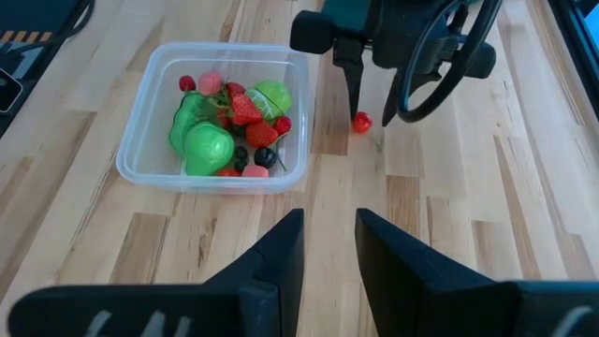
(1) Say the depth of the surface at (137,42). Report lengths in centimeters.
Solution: It's 44.0 cm away.
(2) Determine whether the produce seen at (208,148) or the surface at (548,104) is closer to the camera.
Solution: The produce seen at (208,148) is nearer.
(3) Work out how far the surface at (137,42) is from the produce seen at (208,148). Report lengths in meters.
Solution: 0.257 m or so.
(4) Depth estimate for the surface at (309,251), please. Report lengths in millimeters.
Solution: 307 mm, roughly.
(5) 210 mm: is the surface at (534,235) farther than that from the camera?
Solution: Yes
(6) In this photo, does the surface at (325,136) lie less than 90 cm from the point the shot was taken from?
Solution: Yes
